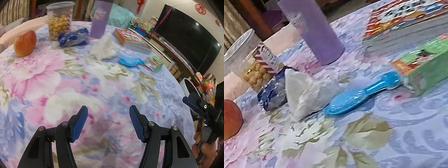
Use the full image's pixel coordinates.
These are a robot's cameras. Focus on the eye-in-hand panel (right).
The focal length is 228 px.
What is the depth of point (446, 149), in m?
0.173
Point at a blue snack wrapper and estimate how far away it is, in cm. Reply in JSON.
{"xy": [273, 91], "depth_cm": 39.6}
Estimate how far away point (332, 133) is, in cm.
26.6
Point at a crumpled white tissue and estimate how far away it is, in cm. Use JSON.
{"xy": [304, 93], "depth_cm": 31.3}
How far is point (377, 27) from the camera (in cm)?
37.7
